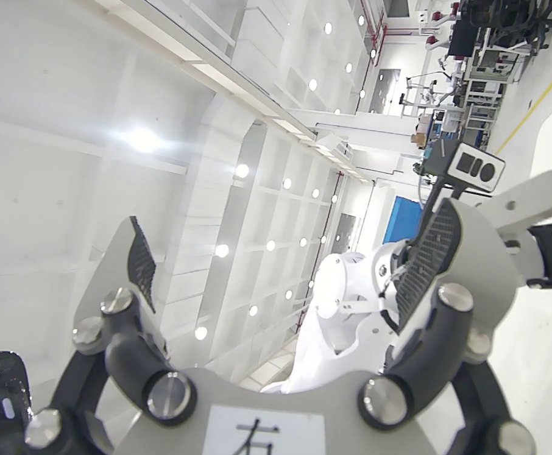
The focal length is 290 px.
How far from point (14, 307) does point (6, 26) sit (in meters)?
2.79

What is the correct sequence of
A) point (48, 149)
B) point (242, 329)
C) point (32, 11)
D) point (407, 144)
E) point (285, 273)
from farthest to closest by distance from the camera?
1. point (285, 273)
2. point (242, 329)
3. point (407, 144)
4. point (48, 149)
5. point (32, 11)

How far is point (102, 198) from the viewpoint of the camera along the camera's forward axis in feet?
10.78

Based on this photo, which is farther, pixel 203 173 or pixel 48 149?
pixel 203 173

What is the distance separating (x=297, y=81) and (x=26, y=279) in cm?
491.5

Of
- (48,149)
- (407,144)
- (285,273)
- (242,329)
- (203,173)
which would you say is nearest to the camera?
(48,149)

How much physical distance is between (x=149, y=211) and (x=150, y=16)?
228.6 centimetres

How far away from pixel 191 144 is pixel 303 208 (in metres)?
3.14

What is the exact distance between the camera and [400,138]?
5332 mm

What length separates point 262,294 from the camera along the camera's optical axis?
241.70 inches

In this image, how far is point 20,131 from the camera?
2486 millimetres

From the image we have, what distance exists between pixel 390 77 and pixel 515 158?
364.8 centimetres

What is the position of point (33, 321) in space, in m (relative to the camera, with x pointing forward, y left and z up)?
(3.172, 2.748, -1.081)

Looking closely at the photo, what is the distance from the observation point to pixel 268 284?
631.7 centimetres

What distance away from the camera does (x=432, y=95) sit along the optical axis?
5.52 m

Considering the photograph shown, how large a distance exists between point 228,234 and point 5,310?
308.5 centimetres

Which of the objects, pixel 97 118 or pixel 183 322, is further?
pixel 183 322

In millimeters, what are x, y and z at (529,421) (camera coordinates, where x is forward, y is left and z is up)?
(353, -310, -237)

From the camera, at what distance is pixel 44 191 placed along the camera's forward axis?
9.307ft

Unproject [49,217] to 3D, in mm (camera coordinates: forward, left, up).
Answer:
(2959, 2425, 97)

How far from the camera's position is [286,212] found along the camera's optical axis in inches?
236.91

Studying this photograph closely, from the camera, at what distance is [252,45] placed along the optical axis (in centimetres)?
393.4
